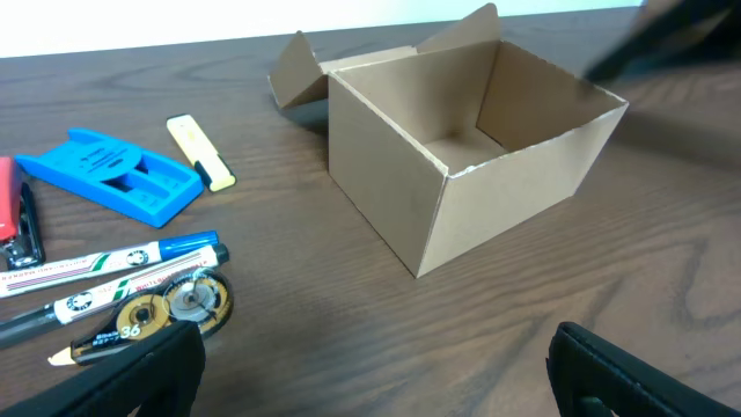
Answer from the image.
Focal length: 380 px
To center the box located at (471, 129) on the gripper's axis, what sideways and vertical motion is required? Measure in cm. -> 11.2 cm to the right and 3.4 cm down
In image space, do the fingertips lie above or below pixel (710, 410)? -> Above
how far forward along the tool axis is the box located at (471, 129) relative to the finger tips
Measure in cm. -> Around 35.3 cm
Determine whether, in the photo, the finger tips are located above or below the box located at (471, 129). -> Below
